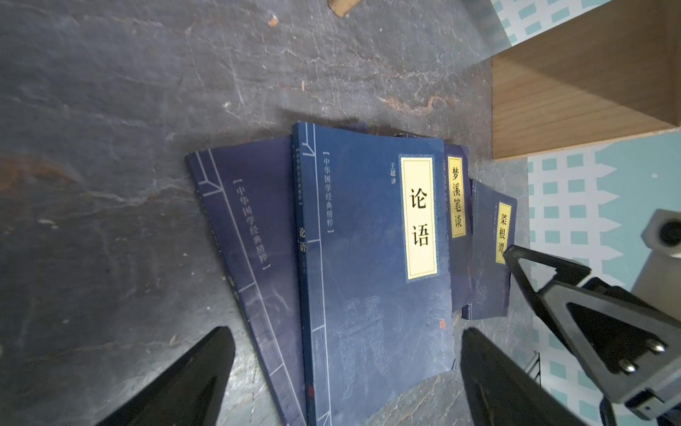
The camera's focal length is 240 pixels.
Work out how far the topmost book at (368, 258) is from the camera's viewpoint. In inches, please.
Answer: 6.6
What's the distance from my viewpoint to the spot at (508, 411) (inches)?
Answer: 2.5
How far from the topmost book at (368, 258) is the spot at (269, 48) (inches)?
Answer: 5.7
From where this photo was taken, how far away is the spot at (408, 318) (inches)?
Answer: 7.4
Figure out the depth difference between the spot at (438, 313) and the closer spot at (533, 386)
In inches, please.
Answer: 5.7
Guess how far the spot at (147, 171) is from the lens. In inches, please.
Answer: 4.3
Please give distance of the spot at (408, 318) from the spot at (147, 171). In inches, please.
Answer: 7.4
Now find how far the spot at (438, 313) is from the spot at (533, 386). In inches, please.
Answer: 6.1
